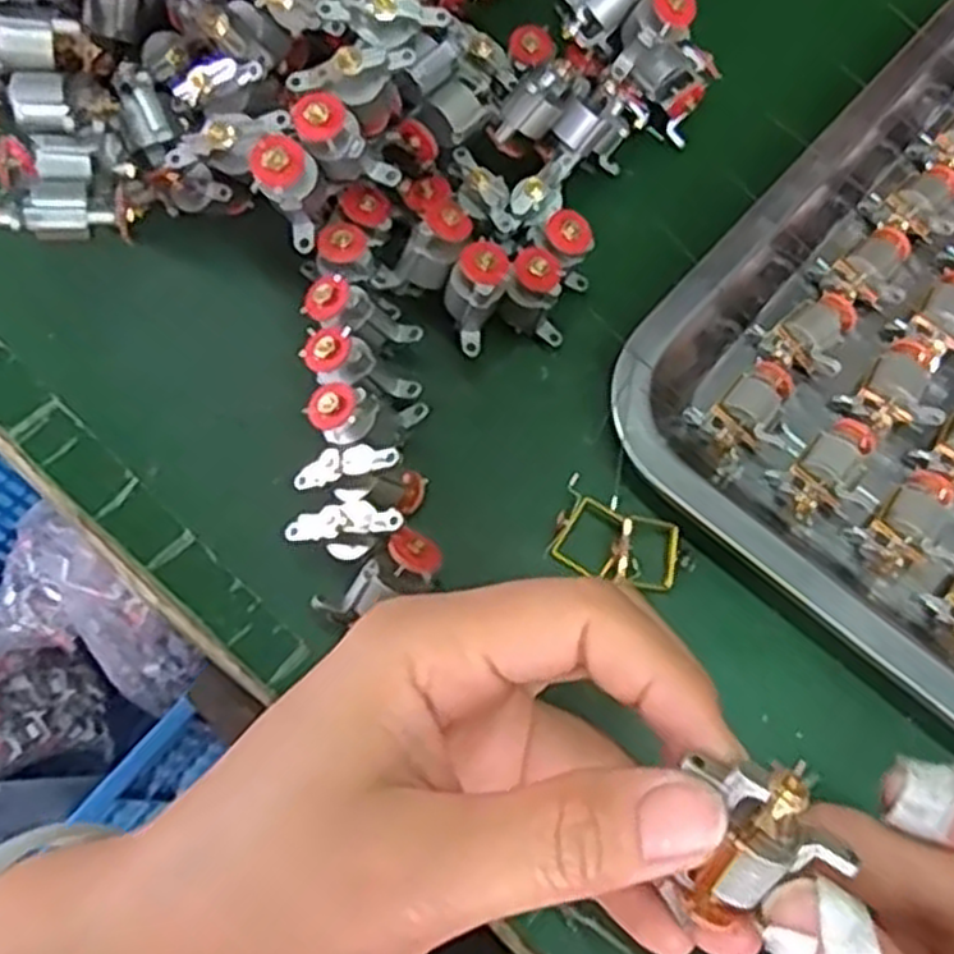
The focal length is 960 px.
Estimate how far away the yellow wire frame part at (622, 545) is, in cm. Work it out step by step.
Endpoints: (554, 522), (677, 574)
True span: about 3.9 cm
Apparent span = sqrt((677 - 554)^2 + (574 - 522)^2) = 134 px
Distance from the camera = focal length * true span / apparent span = 960 * 3.9 / 134 = 27.9 cm
